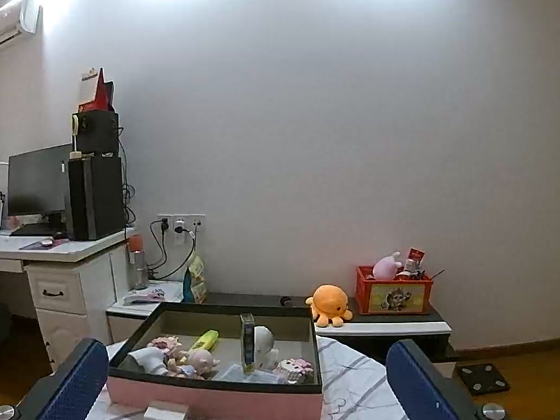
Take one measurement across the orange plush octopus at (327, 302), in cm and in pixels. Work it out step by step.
True size ≈ 18.0 cm
Edge pixels: (320, 286), (339, 326)
Apparent size = √((339 − 320)² + (326 − 286)²) = 44 px
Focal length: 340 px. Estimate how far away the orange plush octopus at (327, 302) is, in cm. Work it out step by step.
Depth = focal length × true size ÷ apparent size = 340 × 18.0 ÷ 44 = 139.1 cm
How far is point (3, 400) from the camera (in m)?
1.23
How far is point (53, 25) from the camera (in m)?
1.49
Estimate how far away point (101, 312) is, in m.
1.31
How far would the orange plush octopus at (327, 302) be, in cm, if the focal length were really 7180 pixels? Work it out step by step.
Depth = focal length × true size ÷ apparent size = 7180 × 18.0 ÷ 44 = 2937.3 cm
